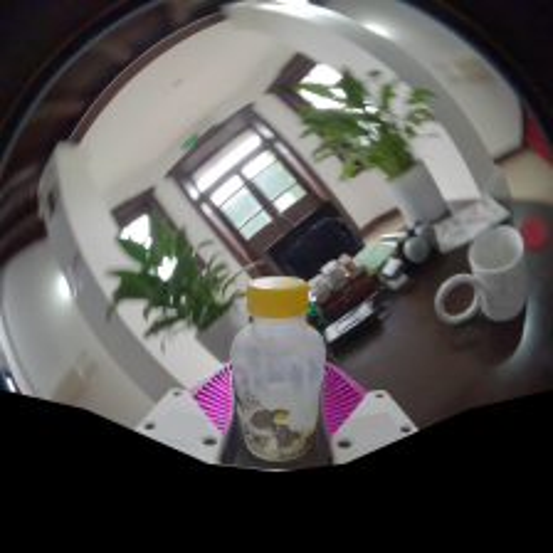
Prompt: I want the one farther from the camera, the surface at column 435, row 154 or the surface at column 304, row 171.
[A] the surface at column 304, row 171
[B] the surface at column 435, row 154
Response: A

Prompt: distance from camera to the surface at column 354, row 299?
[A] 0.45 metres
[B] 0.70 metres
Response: A

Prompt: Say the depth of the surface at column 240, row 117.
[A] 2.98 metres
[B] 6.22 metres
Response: A

